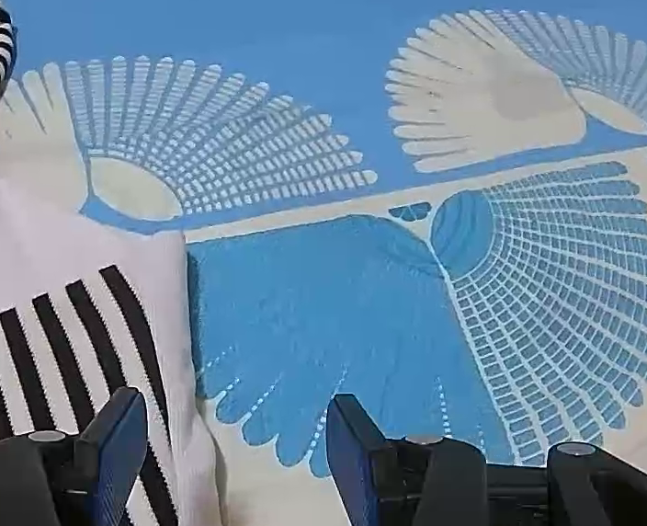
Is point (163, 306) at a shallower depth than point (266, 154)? yes
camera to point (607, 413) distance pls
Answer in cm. The distance from the camera to point (607, 413) is 26.9 centimetres.
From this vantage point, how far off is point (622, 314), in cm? Point (622, 314) has a depth from the camera of 30.5 centimetres.
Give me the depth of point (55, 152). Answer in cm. Point (55, 152) lies at roughly 34.5 centimetres from the camera.
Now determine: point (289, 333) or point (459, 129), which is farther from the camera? Comparing how far point (289, 333) and point (459, 129) are from the camera, the farther is point (459, 129).
